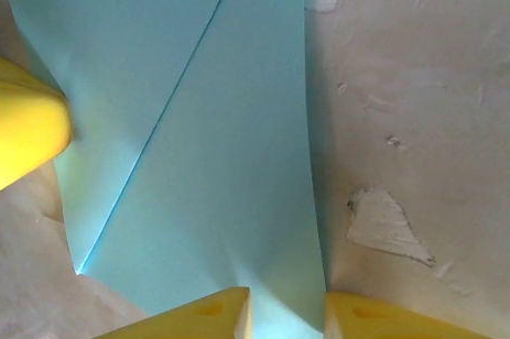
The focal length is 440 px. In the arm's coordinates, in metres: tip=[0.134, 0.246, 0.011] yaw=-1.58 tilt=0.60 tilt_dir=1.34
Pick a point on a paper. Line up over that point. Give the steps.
Paper: at (214, 212)
Where the gripper would land: (298, 300)
Gap right in the picture: about -0.023 m
Gap up in the picture: about 0.016 m
Picture right, in the arm's axes = (cos(yaw), sin(yaw)) = (cos(-1.58), sin(-1.58)) = (-0.009, -1.000)
Picture up, in the arm's axes = (-sin(yaw), cos(yaw)) = (1.000, -0.009)
Move = gap right * picture right + gap up * picture up = -0.023 * (-0.009, -1.000) + 0.016 * (1.000, -0.009) = (0.016, 0.023) m
Goal = tip + move = (0.134, 0.246) + (0.016, 0.023) = (0.150, 0.269) m
Distance to move = sqrt(0.016^2 + 0.023^2) = 0.028 m
Lined up to begin with (within 0.02 m)? 0.028 >= 0.02, so no
